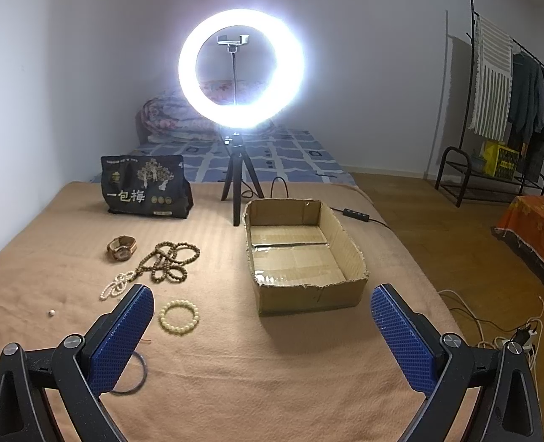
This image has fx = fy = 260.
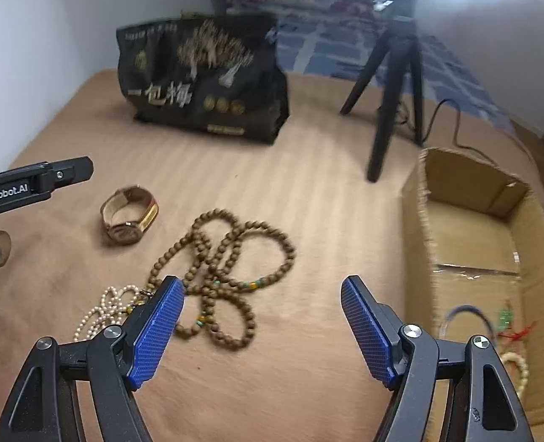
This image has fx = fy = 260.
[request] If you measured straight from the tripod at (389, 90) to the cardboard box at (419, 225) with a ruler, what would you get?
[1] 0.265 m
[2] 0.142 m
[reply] 2
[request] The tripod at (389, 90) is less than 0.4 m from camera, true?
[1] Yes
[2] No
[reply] 1
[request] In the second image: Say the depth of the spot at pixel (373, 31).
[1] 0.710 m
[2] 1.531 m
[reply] 1
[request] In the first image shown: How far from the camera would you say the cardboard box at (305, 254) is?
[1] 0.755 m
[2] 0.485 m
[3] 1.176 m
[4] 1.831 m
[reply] 2
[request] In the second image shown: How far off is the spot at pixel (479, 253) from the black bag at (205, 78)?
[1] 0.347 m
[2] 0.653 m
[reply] 1
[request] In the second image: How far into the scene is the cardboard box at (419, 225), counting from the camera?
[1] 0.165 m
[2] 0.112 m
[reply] 1
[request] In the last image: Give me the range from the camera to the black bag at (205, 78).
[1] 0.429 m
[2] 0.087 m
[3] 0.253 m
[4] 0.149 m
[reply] 3
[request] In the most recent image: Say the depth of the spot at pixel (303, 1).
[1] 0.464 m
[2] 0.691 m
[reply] 2
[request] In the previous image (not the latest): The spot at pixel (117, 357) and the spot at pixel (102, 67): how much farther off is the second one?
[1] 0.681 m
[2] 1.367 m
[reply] 1
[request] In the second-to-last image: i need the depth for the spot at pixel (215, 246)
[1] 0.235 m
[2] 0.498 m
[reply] 2
